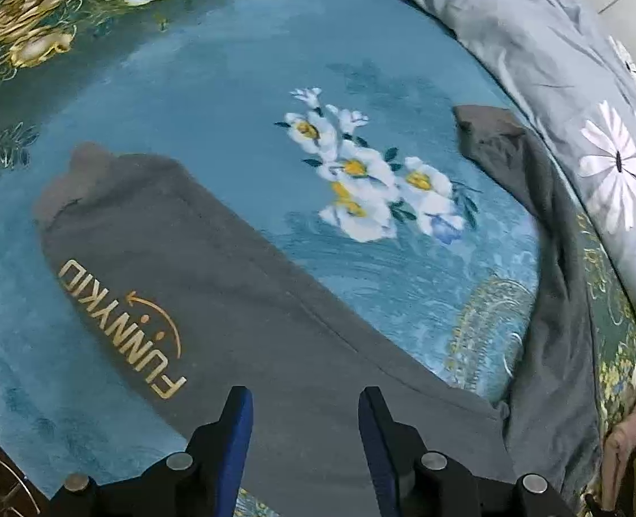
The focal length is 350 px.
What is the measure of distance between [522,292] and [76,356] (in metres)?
0.490

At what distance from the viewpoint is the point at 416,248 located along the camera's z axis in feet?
1.157

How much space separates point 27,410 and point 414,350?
39.8cm

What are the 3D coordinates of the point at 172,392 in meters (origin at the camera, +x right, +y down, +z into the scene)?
(-0.128, 0.115, 0.270)

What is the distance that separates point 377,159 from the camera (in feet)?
1.205

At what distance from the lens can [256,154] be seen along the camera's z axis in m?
0.336

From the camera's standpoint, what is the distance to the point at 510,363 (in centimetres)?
35.1

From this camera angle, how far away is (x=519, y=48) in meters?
0.406

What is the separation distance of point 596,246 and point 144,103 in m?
0.668

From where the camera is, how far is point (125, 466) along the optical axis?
24.4cm

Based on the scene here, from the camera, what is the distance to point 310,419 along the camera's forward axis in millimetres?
291

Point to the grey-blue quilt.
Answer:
[559,60]

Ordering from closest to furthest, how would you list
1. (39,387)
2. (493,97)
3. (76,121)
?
(39,387)
(76,121)
(493,97)

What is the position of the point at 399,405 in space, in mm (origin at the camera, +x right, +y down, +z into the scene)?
(81, 140, 311)

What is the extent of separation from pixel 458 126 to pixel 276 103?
231 mm

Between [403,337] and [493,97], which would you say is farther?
[493,97]

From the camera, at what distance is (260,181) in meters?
0.331
